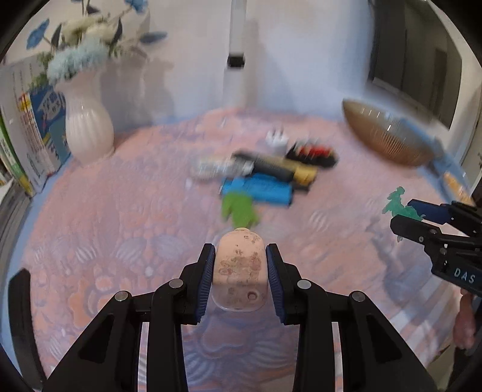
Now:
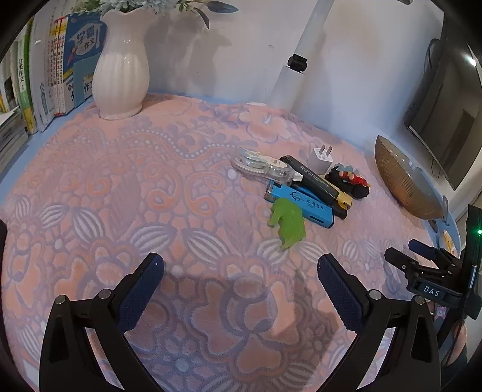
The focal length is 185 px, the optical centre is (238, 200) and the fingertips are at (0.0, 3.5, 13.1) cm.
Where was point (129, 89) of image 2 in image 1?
[96, 139]
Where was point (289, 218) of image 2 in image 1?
[238, 208]
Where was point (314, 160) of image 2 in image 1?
[271, 146]
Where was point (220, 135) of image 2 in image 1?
[180, 152]
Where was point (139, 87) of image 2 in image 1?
[104, 135]
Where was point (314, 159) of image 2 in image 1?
[270, 145]
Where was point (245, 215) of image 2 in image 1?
[201, 214]
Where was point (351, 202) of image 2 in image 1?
[316, 174]
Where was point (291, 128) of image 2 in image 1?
[246, 123]
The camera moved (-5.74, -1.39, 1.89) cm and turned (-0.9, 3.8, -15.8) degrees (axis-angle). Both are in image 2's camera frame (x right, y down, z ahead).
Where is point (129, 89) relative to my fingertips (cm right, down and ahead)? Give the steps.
In image 1: (96, 139)
Lens distortion: too large to triangulate
Depth ~ 18.2 cm
Right of the camera ~ -14.7 cm
Down from the camera ~ -14.9 cm
From the fingertips = (right, down, depth) - fingertips = (-14.7, -14.9, 18.2) - (0.0, 3.5, 13.1) = (-14.7, -18.4, 5.1) cm
Is that point where the fingertips would close? no
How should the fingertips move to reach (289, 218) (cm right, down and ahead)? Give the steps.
In image 1: (238, 208)
Lens distortion: small
With the camera's turn undone = (238, 208) rotated by (0.9, -3.8, 15.8) degrees = (224, 203)
Shift in x = 224 - 289 = -65 px
Pixels from centre = 224 - 238 = -14 px
Depth = (focal length * move right - pixels from centre * move ahead) / shift = (185 * (-5.74) - (-14) * 1.89) / (-65) = (-1061.9 - (-26.46)) / (-65) = -1035.44 / (-65) = 15.9 cm
Right of the camera ~ 4.5 cm
Down from the camera ~ 1.6 cm
From the fingertips = (right, down, depth) - fingertips = (4.5, 1.6, 15.9) - (0.0, 3.5, 13.1) = (4.5, -1.9, 2.8) cm
Is that point where the fingertips would close? no
